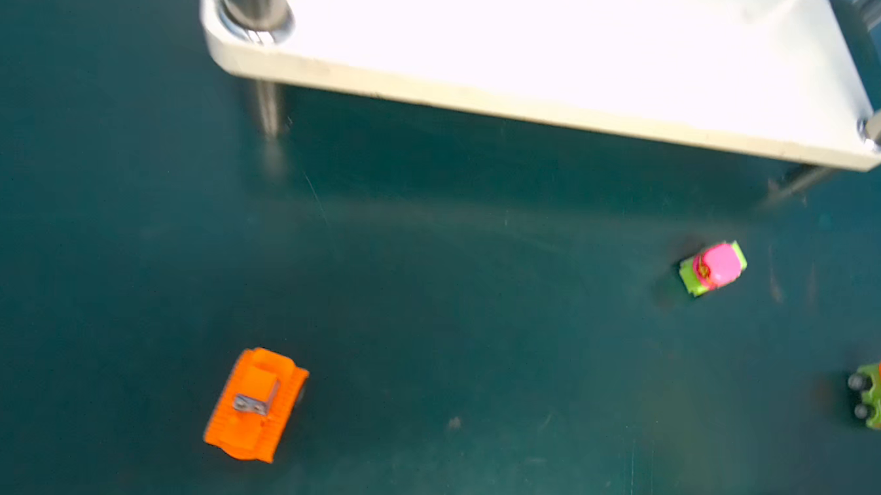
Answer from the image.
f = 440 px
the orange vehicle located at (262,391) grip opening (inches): 1
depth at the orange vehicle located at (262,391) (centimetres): 18
